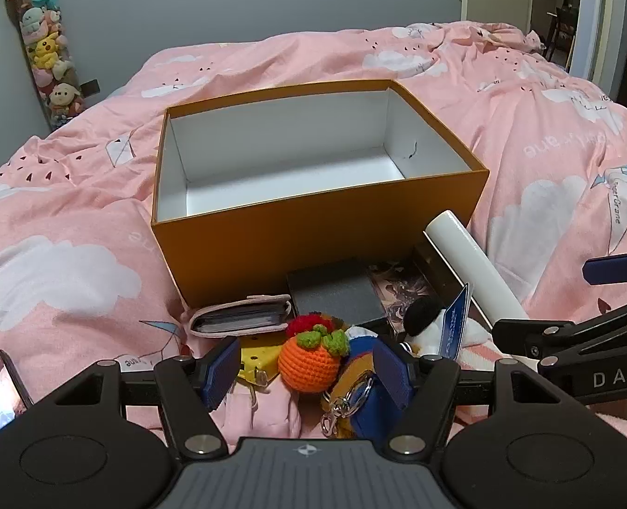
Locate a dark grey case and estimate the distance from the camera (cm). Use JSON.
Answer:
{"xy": [332, 291], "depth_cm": 30.1}

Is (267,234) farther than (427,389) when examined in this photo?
Yes

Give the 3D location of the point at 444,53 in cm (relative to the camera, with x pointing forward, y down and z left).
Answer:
(85.8, -59.9, -39.4)

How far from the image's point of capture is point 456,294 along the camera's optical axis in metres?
0.281

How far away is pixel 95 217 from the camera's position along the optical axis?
0.319 m

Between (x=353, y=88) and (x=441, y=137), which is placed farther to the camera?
(x=353, y=88)

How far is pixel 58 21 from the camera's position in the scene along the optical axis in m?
1.206

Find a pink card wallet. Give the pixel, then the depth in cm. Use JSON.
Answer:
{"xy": [239, 316], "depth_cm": 23.8}

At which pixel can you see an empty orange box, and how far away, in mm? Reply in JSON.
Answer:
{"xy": [318, 228], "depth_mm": 289}

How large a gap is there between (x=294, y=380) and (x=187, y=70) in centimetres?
95.7

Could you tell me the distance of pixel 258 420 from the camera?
21.0 cm

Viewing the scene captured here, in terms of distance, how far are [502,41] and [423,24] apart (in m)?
0.316

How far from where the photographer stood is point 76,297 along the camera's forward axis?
0.213 m

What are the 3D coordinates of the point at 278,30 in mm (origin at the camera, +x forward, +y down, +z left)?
(1719, -1311, 199)

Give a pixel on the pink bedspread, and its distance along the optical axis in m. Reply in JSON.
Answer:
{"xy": [49, 238], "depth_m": 0.257}

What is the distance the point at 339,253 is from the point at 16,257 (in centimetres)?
30.2

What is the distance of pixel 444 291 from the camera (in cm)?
30.0

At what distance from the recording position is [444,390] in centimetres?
8.0

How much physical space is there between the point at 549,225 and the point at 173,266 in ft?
1.151

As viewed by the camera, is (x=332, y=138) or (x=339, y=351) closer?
(x=339, y=351)

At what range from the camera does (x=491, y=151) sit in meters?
0.367
